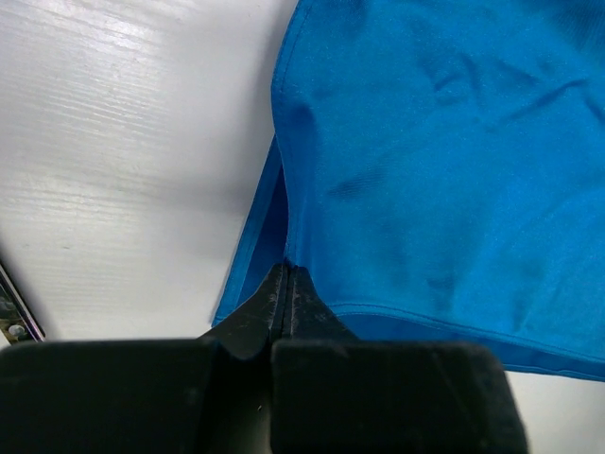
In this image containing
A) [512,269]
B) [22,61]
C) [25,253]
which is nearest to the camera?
[22,61]

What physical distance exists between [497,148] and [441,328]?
124mm

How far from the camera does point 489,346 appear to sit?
0.894ft

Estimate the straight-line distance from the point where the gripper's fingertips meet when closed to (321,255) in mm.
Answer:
60

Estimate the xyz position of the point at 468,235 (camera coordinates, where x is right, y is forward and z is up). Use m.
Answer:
(0.099, 0.224, -0.002)

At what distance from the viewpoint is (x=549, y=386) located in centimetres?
32.1

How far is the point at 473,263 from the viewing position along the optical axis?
0.235 metres

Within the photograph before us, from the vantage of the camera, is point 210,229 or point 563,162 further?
point 563,162

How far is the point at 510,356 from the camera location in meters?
0.284

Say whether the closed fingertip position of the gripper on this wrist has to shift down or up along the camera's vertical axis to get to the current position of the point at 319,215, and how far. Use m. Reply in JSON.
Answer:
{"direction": "up", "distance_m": 0.025}

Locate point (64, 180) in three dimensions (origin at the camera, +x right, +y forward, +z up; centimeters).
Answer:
(-10.6, 16.1, 2.3)

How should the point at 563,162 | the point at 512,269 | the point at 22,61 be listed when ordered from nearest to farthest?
the point at 22,61, the point at 563,162, the point at 512,269

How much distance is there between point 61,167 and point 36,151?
11 mm

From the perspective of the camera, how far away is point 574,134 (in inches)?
8.27

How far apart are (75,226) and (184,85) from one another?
8.3 centimetres

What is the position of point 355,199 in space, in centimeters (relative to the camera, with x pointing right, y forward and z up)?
(2.7, 19.7, 1.8)

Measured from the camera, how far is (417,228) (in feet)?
0.705

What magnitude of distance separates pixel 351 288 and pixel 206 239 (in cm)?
9.0

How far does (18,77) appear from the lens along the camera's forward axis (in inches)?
5.58

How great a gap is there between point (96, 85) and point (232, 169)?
0.212 ft

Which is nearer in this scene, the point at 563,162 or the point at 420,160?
the point at 420,160

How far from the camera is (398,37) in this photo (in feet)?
0.542

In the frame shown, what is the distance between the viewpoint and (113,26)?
14.2 centimetres

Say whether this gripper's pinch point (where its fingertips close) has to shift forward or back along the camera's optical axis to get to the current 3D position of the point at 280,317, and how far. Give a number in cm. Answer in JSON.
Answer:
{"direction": "back", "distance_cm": 5.7}

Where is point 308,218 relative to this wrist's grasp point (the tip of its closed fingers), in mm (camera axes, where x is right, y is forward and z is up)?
(8, 45, 24)

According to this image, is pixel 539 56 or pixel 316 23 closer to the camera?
pixel 316 23

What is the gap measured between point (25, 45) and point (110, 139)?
0.139 ft
